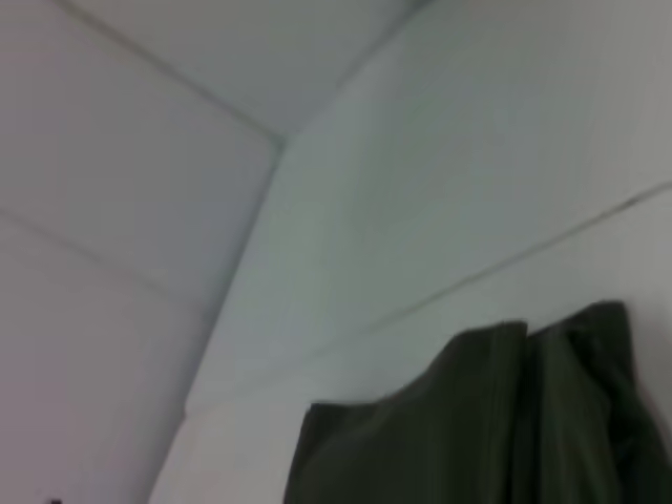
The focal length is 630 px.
Q1. Let me know the depth of the surface at x=380, y=297. Use cm. Just the number.
A1. 58.8

Q2. Identify whichever of the surface at x=217, y=390 and the surface at x=59, y=50 lies farther from the camera.
A2. surface at x=59, y=50

Q3. How far are the surface at x=383, y=64 and the surface at x=380, y=297 from each other (cm)? Just the number.
A3. 51.3

Q4. How far is the surface at x=357, y=339 from where the picture was taken (cm)? Just the number.
A4. 58.3

Q5. Let me know whether the surface at x=272, y=381 is farther from the camera than 90 cm. (Y/N)
A5. N

Q6. Say how far the surface at x=217, y=390 is from the surface at x=357, y=339. Use cm. Just the number.
A6. 31.7

Q7. How far does the surface at x=383, y=64 lie from the point of view of this shot (cm)? Just the number.
A7. 97.9

Q8. How far away from the viewer does the surface at x=224, y=333 sit (cm)? Just the number.
A8. 93.8

